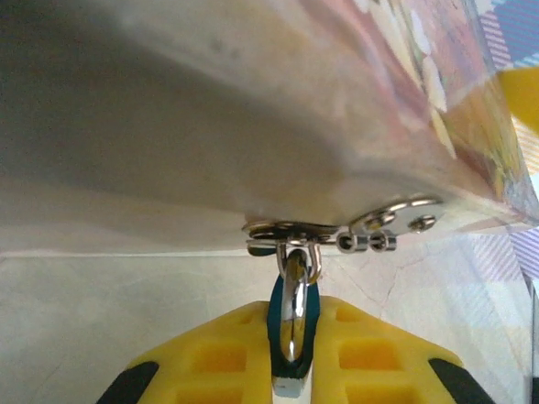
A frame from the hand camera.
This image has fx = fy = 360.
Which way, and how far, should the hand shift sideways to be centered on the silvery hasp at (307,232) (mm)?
4 mm to the right
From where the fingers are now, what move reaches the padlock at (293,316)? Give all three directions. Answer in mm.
0 mm to the right, 15 mm up, 13 mm back
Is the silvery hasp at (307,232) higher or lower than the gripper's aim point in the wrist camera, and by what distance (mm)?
27 mm up
